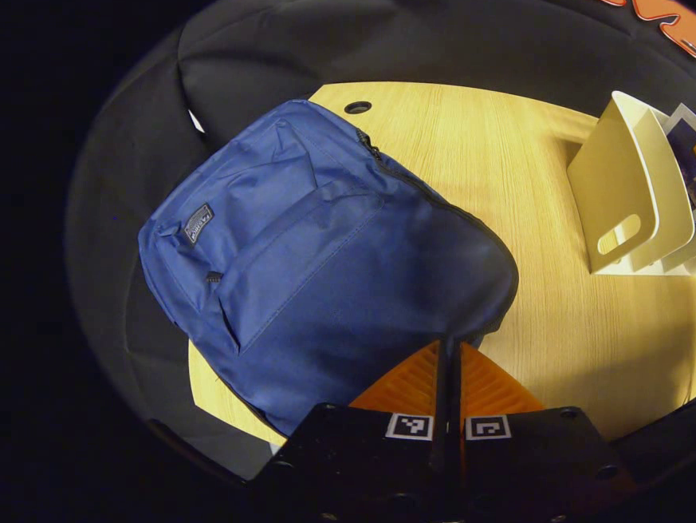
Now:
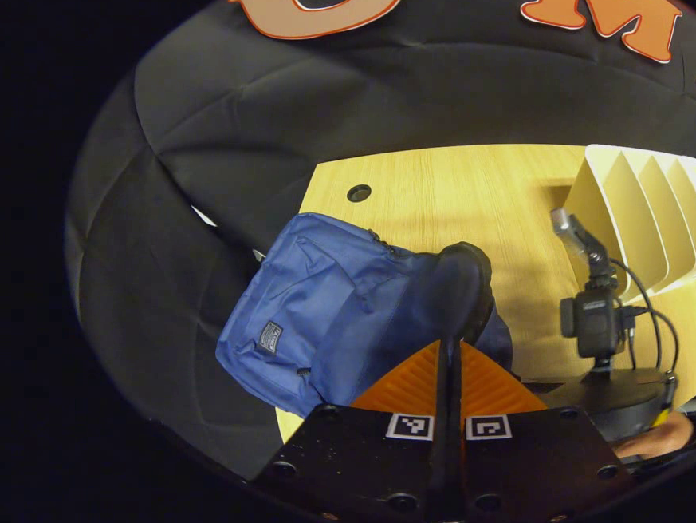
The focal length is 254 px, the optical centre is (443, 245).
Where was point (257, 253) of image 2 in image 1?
hidden
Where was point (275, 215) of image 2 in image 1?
hidden
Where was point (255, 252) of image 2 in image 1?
hidden
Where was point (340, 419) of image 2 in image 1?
on the gripper
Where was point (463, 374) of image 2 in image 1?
on the gripper
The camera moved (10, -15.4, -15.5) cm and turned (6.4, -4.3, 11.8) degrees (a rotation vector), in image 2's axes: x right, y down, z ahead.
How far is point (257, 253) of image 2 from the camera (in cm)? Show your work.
Same point in image 1: hidden, so can't triangulate
Depth ≈ 75.3 cm
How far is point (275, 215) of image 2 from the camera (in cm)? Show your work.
Same point in image 1: hidden, so can't triangulate
Depth ≈ 73.2 cm
